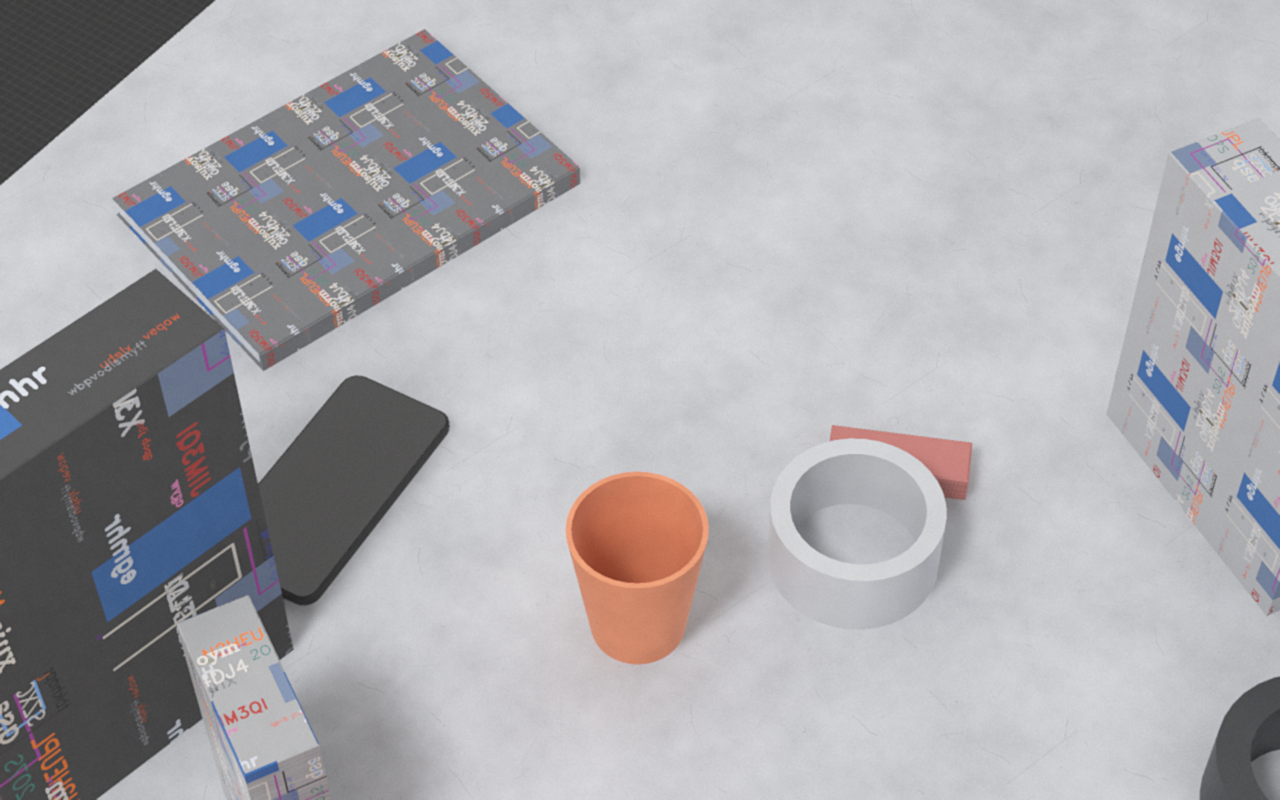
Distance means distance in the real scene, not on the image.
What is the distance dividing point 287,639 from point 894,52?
0.604 metres

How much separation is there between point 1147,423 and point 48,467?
63.9 centimetres

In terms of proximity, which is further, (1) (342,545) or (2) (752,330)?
(2) (752,330)

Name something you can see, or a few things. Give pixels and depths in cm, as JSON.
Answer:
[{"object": "phone", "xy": [343, 480], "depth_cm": 139.5}, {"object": "box", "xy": [250, 708], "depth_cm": 111.9}]

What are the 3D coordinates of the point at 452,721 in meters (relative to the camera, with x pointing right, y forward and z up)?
(-0.102, 1.303, -0.174)

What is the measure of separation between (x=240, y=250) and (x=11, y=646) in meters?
0.418

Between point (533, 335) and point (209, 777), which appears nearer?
point (209, 777)

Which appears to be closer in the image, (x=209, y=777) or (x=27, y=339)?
(x=209, y=777)

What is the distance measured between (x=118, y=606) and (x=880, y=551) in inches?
17.21

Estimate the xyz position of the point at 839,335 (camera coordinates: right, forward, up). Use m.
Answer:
(0.122, 1.473, 0.040)

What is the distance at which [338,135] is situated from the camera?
1560 millimetres

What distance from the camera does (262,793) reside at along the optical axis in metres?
1.115

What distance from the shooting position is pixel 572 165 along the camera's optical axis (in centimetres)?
154.2

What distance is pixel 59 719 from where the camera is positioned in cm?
120.5

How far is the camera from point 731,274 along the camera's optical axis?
150.5 cm

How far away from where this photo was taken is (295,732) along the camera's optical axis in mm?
1111

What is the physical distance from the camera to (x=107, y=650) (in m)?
1.200

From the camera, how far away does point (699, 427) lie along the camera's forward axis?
1.429 m
